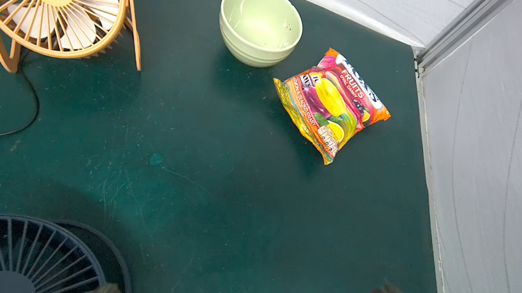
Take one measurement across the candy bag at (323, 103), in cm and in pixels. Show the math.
True span ≈ 12.2 cm
Opposite edges: (296, 125), (360, 76)
Apparent span = √((360 - 296)² + (125 - 76)²) = 81 px
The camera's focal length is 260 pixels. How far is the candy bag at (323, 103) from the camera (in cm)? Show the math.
Distance from the camera = focal length × true span / apparent span = 260 × 12.2 / 81 = 39.2 cm
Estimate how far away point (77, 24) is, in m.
0.282
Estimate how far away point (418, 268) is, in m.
0.348
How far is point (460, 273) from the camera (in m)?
0.382
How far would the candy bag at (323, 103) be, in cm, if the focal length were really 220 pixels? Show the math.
Distance from the camera = focal length × true span / apparent span = 220 × 12.2 / 81 = 33.1 cm
